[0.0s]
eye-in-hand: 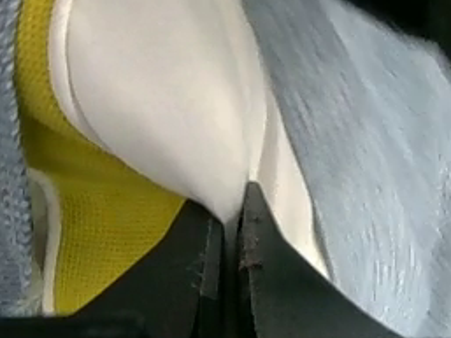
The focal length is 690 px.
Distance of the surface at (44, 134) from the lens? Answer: About 146 mm.
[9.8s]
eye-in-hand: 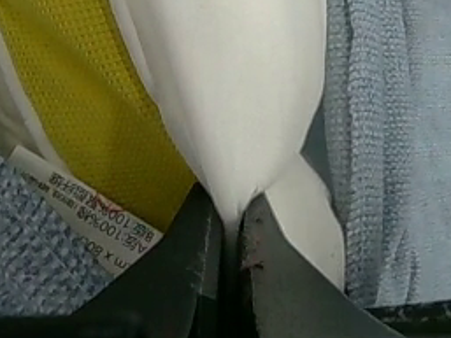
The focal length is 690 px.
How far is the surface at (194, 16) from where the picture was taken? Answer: About 143 mm.
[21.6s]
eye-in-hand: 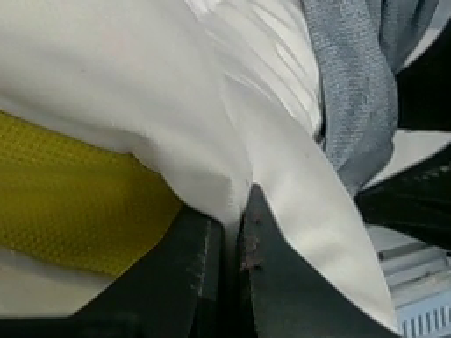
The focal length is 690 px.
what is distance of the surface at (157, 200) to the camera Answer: About 144 mm.
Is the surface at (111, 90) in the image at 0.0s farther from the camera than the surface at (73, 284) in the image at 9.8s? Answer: No.
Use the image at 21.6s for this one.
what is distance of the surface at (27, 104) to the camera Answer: About 133 mm.
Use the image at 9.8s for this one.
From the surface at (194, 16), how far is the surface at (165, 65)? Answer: About 12 mm.
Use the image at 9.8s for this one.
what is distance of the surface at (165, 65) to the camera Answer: About 141 mm.
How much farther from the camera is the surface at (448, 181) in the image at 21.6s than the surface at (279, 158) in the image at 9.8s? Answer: 226 mm.
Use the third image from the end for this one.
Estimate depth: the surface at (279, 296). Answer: About 88 mm.
